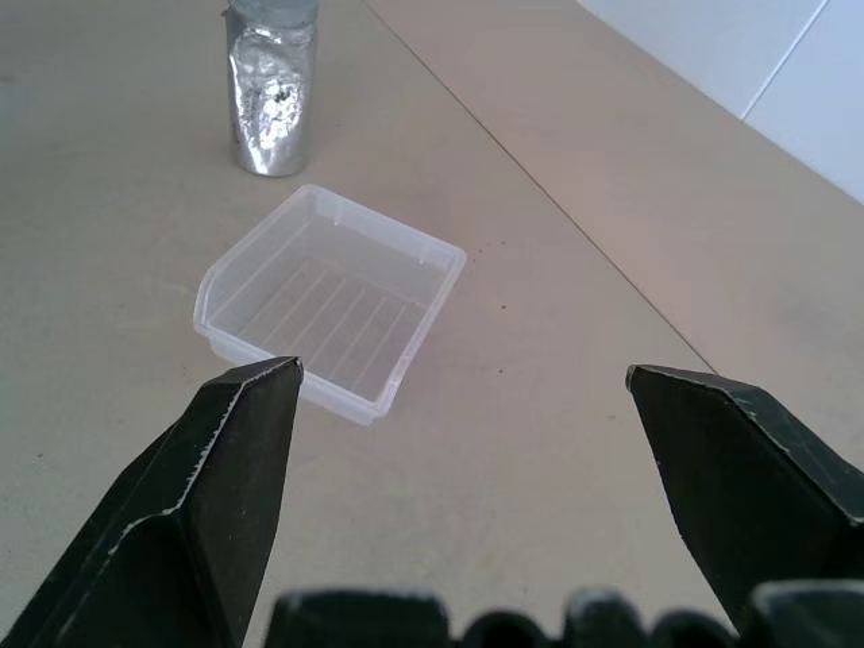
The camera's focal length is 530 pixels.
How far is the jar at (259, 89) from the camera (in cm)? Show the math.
Real size ≈ 4.8 cm
Edge pixels: (230, 89), (309, 89)
Apparent size = 309 − 230 = 79 px
Depth = focal length × real size / apparent size = 530 × 4.8 / 79 = 32.2 cm
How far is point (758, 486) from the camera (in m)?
0.07
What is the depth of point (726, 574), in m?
0.07
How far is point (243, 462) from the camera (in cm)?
7.4
